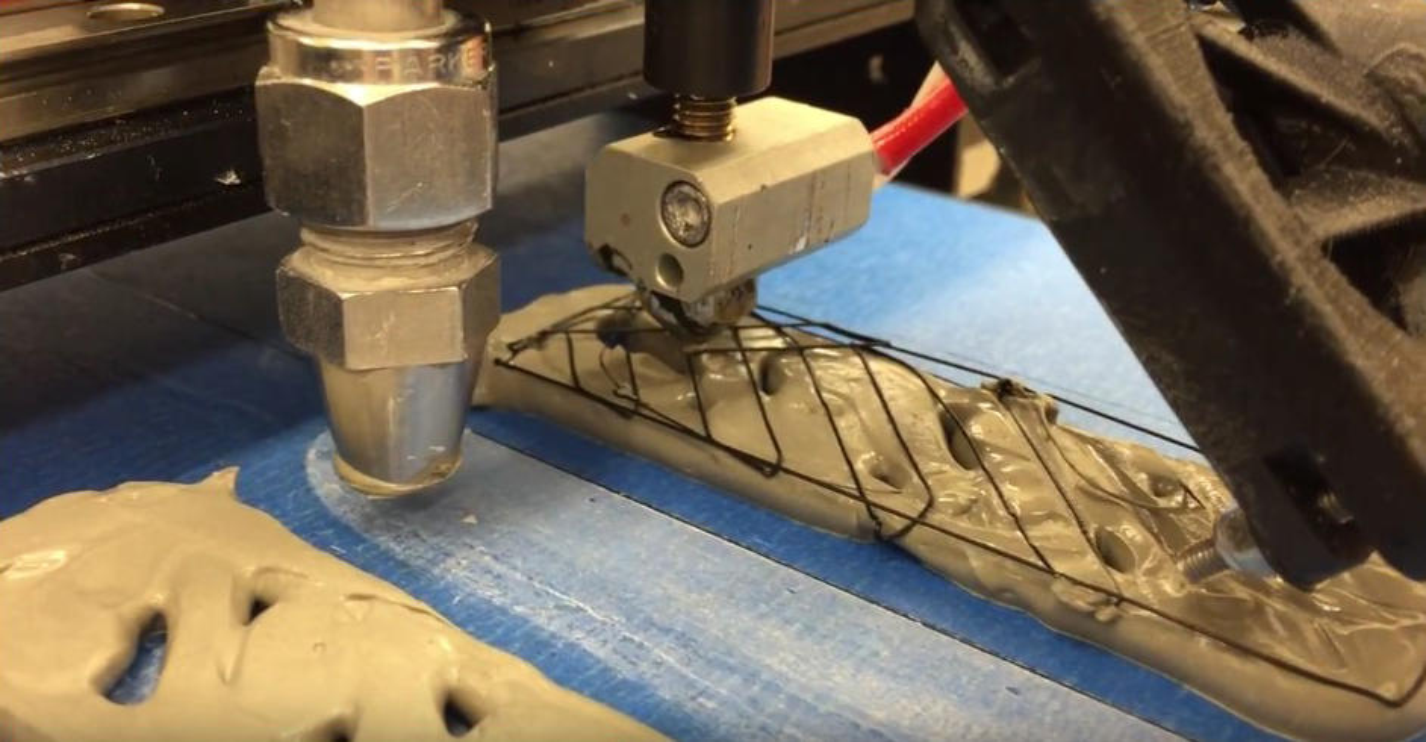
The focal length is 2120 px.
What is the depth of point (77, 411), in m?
0.221
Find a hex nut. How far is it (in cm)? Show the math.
Location: (389, 311)
Endpoints: (279, 312), (498, 311)
Apparent size = √((498 − 279)² + (312 − 311)²) = 219 px
True size ≈ 1.9 cm
Depth = focal length × true size / apparent size = 2120 × 1.9 / 219 = 18.4 cm
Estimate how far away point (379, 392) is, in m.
0.189
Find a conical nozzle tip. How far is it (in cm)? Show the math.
Location: (397, 424)
Endpoints: (333, 441), (470, 403)
Apparent size = √((470 − 333)² + (441 − 403)²) = 142 px
True size ≈ 1.3 cm
Depth = focal length × true size / apparent size = 2120 × 1.3 / 142 = 19.4 cm
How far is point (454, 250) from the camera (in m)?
0.187
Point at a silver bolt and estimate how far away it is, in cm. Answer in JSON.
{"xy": [1225, 551], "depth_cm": 17.6}
